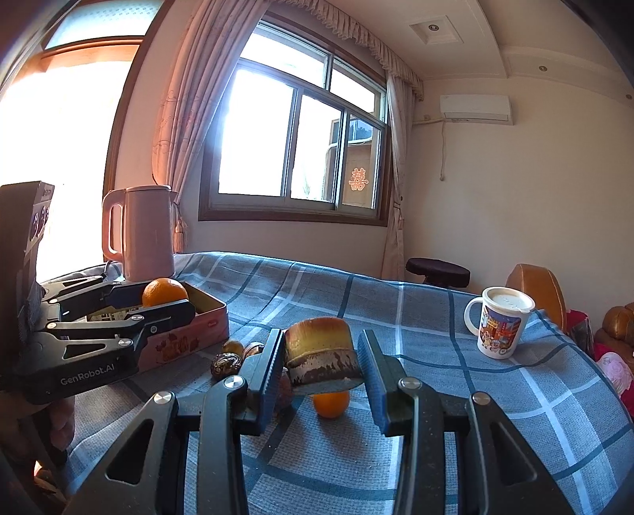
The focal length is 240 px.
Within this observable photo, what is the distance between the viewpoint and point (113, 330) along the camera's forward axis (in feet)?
0.314

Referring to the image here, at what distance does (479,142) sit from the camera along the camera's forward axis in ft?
5.857

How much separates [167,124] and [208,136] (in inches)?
10.70

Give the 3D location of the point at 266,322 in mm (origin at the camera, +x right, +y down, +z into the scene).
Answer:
(-83, 77, 373)

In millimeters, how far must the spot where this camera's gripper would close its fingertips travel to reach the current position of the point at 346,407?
115

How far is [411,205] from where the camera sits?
2.463 metres

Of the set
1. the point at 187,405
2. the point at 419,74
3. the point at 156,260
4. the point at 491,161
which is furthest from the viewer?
the point at 419,74

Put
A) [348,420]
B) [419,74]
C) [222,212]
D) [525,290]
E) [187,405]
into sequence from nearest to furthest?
1. [187,405]
2. [348,420]
3. [525,290]
4. [222,212]
5. [419,74]

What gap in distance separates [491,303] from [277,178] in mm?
1541

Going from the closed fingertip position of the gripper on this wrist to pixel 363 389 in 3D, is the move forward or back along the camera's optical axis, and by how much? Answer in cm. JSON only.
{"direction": "forward", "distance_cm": 11.8}

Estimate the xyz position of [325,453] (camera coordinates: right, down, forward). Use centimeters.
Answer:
(0.5, 14.9, 16.1)

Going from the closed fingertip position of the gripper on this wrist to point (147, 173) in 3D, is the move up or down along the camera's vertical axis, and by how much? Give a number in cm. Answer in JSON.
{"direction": "up", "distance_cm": 52.9}

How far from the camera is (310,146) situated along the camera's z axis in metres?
1.677

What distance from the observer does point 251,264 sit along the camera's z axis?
0.537 metres

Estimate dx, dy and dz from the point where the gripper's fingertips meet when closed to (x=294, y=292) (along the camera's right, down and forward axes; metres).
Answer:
(-0.050, 0.002, 0.348)

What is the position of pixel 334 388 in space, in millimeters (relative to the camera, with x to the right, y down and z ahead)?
(7, 53, 102)

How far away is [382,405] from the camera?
70mm

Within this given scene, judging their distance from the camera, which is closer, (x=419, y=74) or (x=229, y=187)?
(x=229, y=187)

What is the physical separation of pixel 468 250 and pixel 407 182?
101.1 cm

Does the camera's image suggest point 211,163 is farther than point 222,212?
No

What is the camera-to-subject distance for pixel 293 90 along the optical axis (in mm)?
1391

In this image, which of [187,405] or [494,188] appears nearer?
[187,405]

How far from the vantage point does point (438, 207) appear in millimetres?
2247

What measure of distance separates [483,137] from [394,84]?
1.029 metres

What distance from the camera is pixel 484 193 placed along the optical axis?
187.0cm

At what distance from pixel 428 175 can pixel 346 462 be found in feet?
8.799

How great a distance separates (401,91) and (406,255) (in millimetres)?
1803
